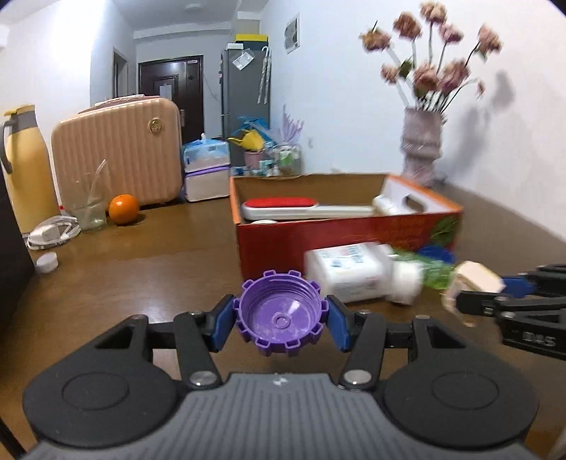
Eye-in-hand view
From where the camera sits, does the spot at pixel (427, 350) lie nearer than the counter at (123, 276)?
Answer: Yes.
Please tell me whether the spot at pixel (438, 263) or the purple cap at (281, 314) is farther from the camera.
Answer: The spot at pixel (438, 263).
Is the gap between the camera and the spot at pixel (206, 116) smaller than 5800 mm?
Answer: Yes.
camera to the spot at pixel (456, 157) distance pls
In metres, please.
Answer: 0.774 m.
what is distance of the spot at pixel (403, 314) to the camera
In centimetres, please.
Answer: 24.7 cm.
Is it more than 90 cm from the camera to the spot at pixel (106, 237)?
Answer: No.
